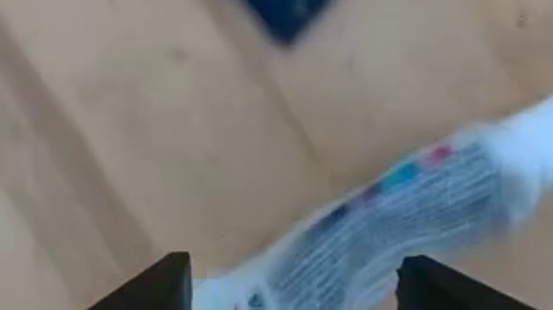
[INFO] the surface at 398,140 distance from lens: 0.139 m
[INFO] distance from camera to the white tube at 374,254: 0.118 m
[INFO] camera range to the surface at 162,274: 0.092 m
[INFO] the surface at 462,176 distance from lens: 0.120 m
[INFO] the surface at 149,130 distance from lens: 0.139 m
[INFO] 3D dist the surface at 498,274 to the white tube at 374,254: 0.042 m
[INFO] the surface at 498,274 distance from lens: 0.141 m
